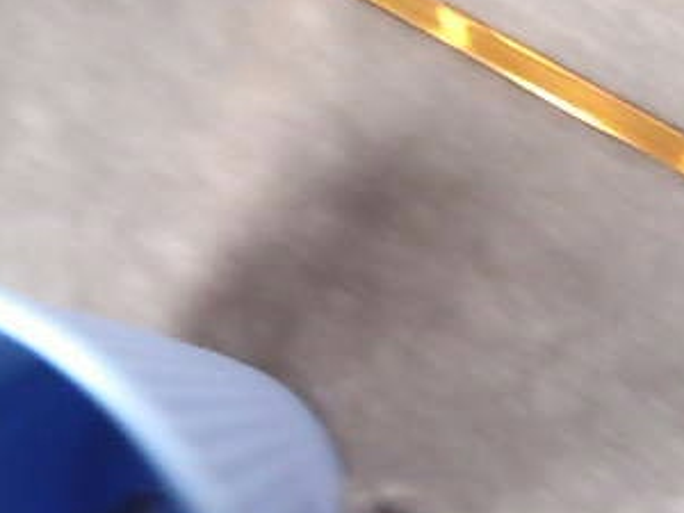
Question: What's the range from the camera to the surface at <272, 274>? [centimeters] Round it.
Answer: 20 centimeters.

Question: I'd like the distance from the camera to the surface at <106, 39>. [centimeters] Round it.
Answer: 21 centimeters.

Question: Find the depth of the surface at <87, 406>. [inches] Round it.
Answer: 7 inches.

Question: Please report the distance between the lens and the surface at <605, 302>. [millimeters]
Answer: 182 millimeters.

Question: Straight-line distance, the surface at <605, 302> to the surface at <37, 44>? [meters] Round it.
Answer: 0.12 meters.

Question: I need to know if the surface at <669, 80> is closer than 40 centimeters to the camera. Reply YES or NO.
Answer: YES.

